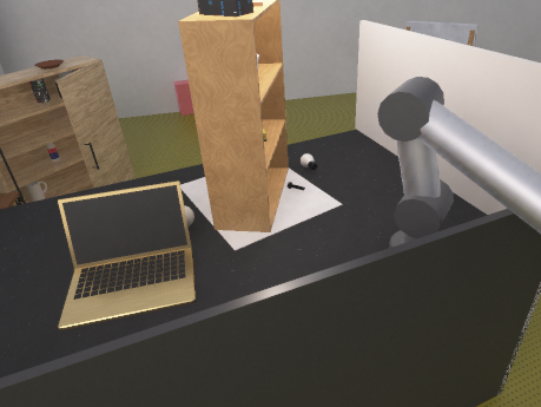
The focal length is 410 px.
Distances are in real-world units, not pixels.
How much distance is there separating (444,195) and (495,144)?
0.215 metres

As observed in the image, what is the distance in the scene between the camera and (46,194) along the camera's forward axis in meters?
2.339

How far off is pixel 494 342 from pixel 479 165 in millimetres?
648

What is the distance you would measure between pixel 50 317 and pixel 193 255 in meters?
0.359

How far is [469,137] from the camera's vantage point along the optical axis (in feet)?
2.518

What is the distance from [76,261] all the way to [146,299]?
252 mm

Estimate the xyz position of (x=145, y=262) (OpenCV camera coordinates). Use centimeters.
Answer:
(-32.7, 15.4, 108.8)

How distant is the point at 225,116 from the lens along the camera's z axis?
1.002 meters

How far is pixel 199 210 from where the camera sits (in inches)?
51.31

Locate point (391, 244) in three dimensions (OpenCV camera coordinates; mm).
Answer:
(313, 106, 1043)

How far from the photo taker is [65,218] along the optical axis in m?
1.063

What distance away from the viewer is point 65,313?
95.9cm

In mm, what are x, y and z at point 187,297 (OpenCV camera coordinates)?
(-193, 221, 970)

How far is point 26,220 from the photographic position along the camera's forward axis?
4.353 ft

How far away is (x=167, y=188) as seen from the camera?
109.0cm

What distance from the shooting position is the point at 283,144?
4.689 feet

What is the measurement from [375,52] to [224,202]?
83.3cm
